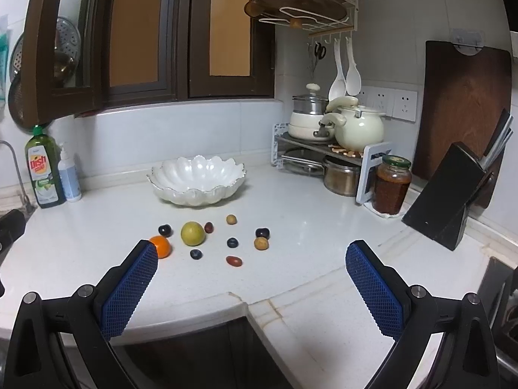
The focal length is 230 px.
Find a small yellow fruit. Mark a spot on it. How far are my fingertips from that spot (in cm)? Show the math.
Where the fingertips would meet: pixel (253, 236), depth ~ 12.9 cm
Small yellow fruit: pixel (192, 232), depth ~ 42.8 cm
Forward = object depth - fingertip depth = 42.8 - 12.9 = 29.9 cm
Right of the fingertips ~ -11.4 cm
Down from the fingertips ~ 7.9 cm
Distance = sqrt(forward**2 + right**2 + down**2) = sqrt(29.9**2 + (-11.4)**2 + 7.9**2) = 33.0 cm
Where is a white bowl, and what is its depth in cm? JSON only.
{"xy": [199, 180], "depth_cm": 73.7}
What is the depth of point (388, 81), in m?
0.597
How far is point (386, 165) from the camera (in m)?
0.526
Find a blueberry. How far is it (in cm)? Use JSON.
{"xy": [165, 230], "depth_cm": 45.6}
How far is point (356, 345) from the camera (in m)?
0.222
